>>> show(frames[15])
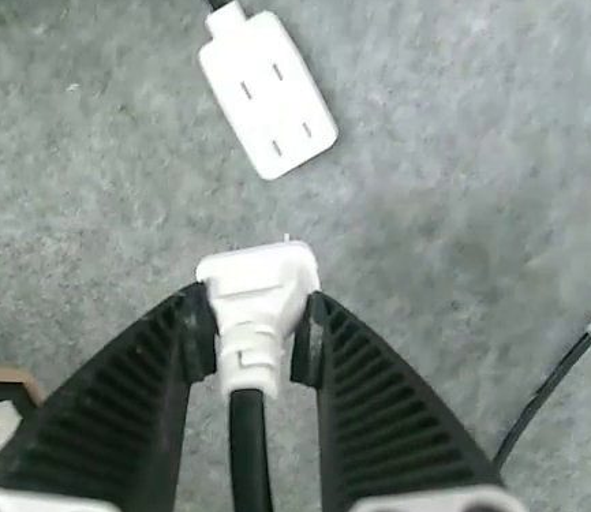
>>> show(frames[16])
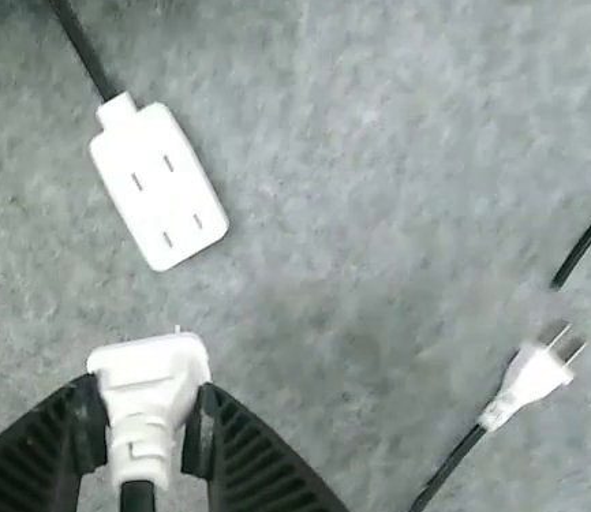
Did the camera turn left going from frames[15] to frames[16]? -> no
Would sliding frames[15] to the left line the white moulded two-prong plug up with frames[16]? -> yes
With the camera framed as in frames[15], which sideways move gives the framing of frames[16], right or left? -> right
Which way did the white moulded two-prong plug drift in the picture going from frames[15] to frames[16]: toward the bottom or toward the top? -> toward the bottom
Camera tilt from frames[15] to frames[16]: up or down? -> up
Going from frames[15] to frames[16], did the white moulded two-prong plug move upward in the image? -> no
